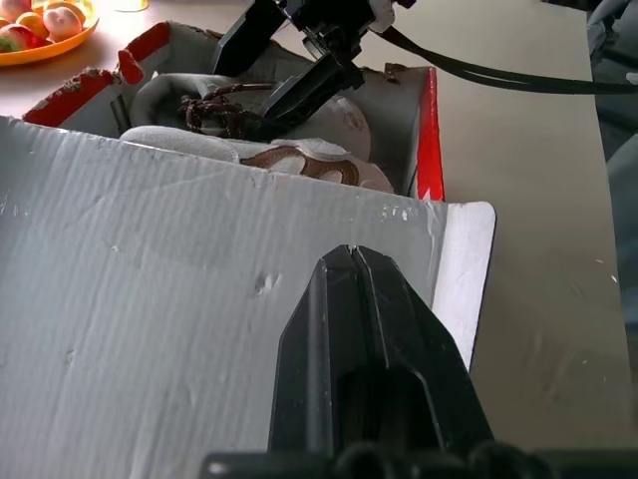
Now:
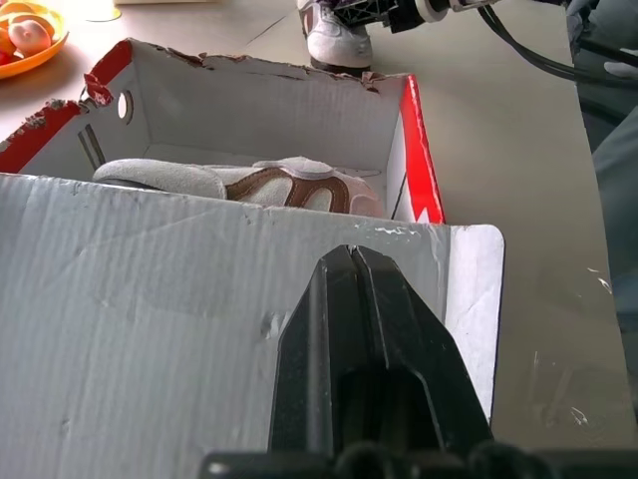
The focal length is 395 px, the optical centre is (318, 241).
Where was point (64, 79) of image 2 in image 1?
[91, 63]
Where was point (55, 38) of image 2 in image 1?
[85, 25]
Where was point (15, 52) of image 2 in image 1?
[47, 37]
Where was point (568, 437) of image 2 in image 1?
[565, 416]
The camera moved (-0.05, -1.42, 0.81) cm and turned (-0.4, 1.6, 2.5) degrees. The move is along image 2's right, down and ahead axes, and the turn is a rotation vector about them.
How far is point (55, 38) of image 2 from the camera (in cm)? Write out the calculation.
In image 1: (85, 25)
Lens distortion: small
Without the rotation = (85, 25) rotated by (0.4, -1.6, -2.5) degrees = (59, 28)
Disparity in y = 28 - 38 = -10 px
Pixels from centre = 28 - 241 = -213 px
Depth = (focal length × move down - pixels from centre × move ahead) / disparity = (395 × (-1.42) - (-213) × 0.81) / (-10) = (-560.9 - (-172.53)) / (-10) = -388.37 / (-10) = 38.8 cm
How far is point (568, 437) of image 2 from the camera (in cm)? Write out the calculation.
In image 1: (565, 416)
Lens distortion: small
Without the rotation = (565, 416) rotated by (0.4, -1.6, -2.5) degrees = (556, 399)
Disparity in y = 399 - 437 = -38 px
Pixels from centre = 399 - 241 = 158 px
Depth = (focal length × move down - pixels from centre × move ahead) / disparity = (395 × (-1.42) - 158 × 0.81) / (-38) = (-560.9 - 127.98) / (-38) = -688.88 / (-38) = 18.1 cm
